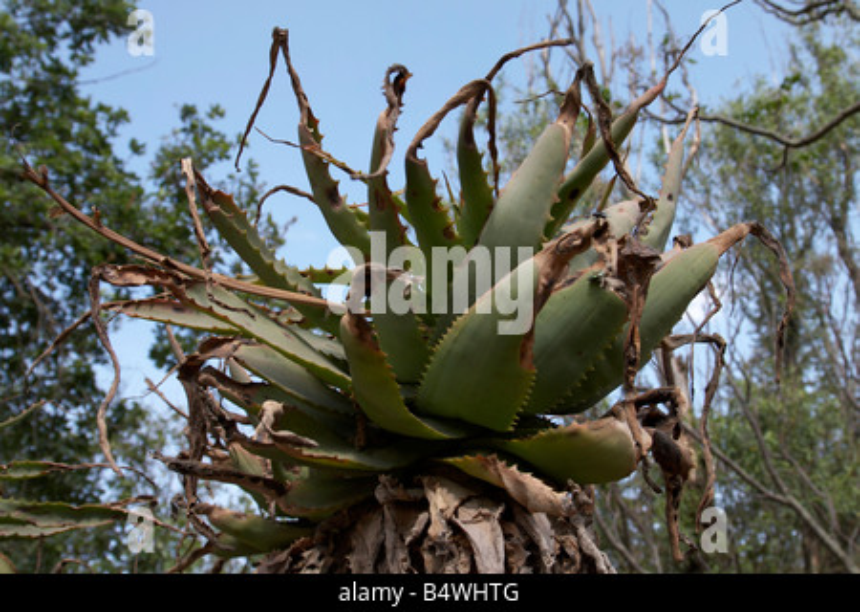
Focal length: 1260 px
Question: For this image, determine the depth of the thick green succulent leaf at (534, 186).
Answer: 2.31 m

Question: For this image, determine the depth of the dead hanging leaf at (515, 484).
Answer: 2.12 m

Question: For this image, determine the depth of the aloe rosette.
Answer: 2.35 m

